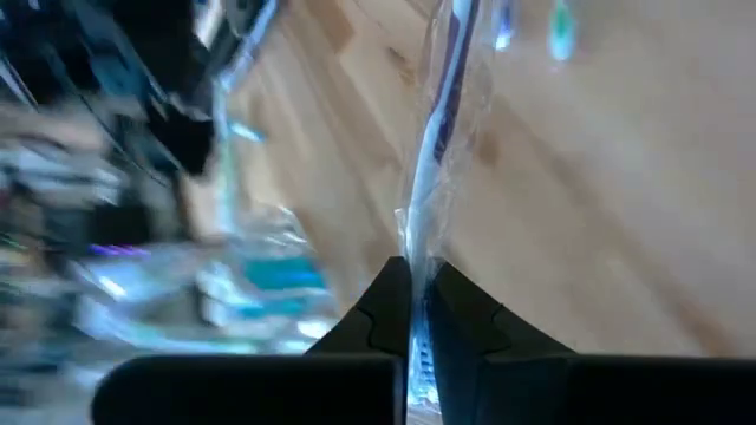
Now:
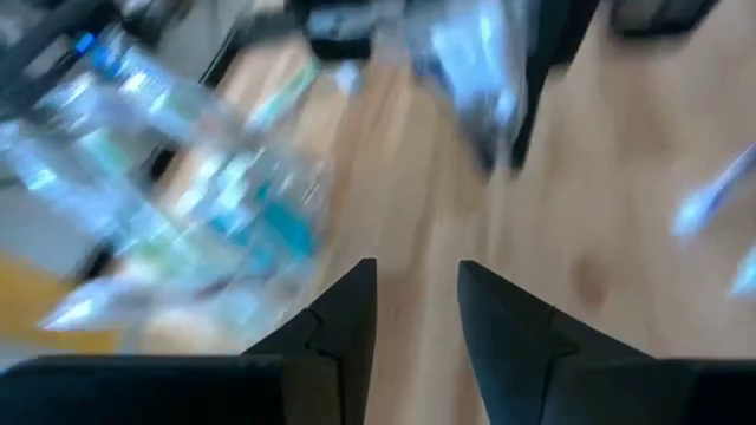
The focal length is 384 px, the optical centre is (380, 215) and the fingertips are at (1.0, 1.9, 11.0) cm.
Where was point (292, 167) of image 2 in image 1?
[265, 235]
